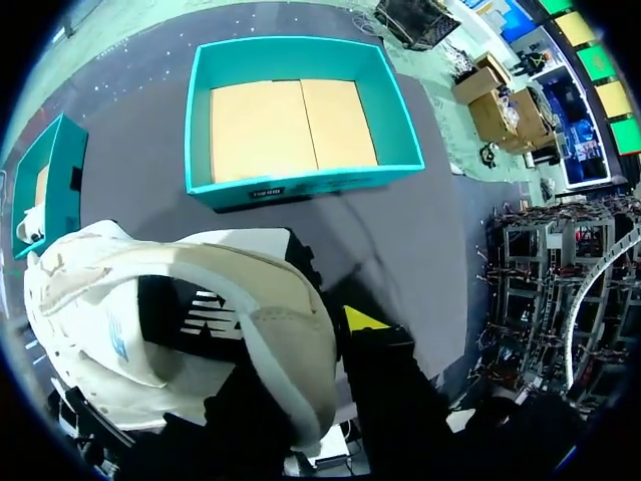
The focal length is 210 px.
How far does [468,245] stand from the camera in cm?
156.8

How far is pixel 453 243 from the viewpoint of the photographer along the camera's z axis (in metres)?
0.519

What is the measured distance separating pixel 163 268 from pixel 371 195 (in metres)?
0.430

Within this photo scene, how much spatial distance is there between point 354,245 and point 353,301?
0.120m

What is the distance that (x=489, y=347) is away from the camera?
170.1 cm

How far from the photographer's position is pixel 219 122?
0.352 m

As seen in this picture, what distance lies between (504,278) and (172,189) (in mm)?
2396

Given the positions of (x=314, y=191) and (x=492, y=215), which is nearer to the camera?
(x=314, y=191)

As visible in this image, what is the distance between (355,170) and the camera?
0.929 feet

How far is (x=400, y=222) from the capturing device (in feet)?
1.530

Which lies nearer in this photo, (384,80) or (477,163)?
(384,80)

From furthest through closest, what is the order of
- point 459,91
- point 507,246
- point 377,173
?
1. point 459,91
2. point 507,246
3. point 377,173

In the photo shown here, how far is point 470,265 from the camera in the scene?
1.577m

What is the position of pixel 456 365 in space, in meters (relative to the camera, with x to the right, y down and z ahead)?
(1.353, 1.275, 1.539)

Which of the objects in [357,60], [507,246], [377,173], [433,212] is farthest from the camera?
[507,246]

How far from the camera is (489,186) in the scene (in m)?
1.693

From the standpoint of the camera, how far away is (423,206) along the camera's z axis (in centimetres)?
48.7

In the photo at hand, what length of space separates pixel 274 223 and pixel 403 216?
29.2 centimetres

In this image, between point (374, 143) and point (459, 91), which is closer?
point (374, 143)

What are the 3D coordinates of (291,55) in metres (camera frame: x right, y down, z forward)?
(-0.062, -0.372, 0.308)

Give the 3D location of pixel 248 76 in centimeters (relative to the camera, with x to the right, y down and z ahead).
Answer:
(-16.1, -35.2, 34.1)

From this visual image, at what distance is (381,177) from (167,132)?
456 millimetres

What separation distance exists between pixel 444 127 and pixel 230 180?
78.11 inches
